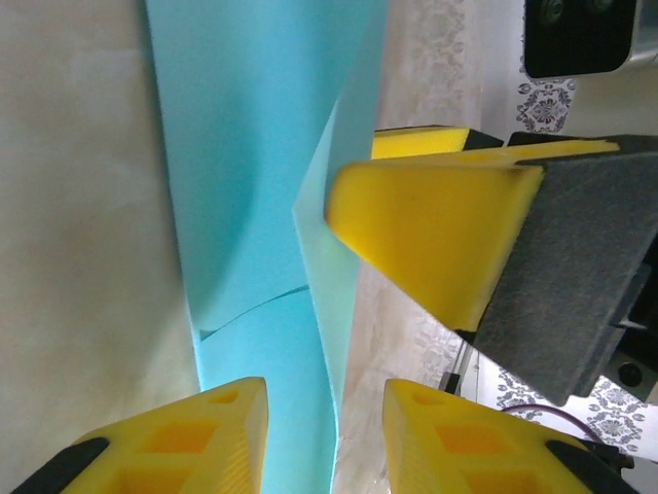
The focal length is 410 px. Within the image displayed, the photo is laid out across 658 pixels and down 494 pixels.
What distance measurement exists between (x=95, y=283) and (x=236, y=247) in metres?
0.03

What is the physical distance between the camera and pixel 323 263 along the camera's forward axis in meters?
0.10

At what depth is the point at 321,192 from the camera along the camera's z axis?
3.71 inches

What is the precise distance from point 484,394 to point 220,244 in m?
0.72

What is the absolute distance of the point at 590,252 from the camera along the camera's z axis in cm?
7.7

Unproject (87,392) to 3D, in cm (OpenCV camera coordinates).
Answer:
(-4.5, 2.7, 7.7)

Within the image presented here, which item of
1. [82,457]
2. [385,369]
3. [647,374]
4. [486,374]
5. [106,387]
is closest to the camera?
[82,457]

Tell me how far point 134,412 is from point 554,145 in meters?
0.11

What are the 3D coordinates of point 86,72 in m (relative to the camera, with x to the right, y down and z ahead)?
(-0.042, -0.032, 0.072)

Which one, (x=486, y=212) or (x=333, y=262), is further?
(x=333, y=262)

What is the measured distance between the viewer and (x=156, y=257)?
8.9cm

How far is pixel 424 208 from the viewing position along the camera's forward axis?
0.08 m

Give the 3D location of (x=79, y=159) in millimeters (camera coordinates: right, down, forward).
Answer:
(-44, -16, 72)

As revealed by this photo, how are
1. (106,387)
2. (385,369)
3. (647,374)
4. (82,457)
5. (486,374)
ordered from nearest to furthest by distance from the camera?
1. (82,457)
2. (106,387)
3. (647,374)
4. (385,369)
5. (486,374)

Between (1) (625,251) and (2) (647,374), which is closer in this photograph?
(1) (625,251)

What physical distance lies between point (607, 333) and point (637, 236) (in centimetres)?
2.4

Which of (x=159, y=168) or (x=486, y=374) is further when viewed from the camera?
(x=486, y=374)

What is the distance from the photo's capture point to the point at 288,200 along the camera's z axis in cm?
10.5

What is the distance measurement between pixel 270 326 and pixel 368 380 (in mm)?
123

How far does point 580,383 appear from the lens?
0.09 metres

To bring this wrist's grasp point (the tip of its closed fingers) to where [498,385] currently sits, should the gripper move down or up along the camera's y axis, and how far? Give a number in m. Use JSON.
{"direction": "down", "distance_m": 0.193}

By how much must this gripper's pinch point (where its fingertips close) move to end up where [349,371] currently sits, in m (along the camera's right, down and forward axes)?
(0.012, 0.023, 0.098)

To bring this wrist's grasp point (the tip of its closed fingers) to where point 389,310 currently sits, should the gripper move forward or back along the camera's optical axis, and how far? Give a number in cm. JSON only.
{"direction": "forward", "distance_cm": 14.4}

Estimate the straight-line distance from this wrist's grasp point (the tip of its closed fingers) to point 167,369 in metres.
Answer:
0.04

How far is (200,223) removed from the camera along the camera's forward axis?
9.5 cm

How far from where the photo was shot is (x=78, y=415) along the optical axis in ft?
0.25

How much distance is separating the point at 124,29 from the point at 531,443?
104 mm
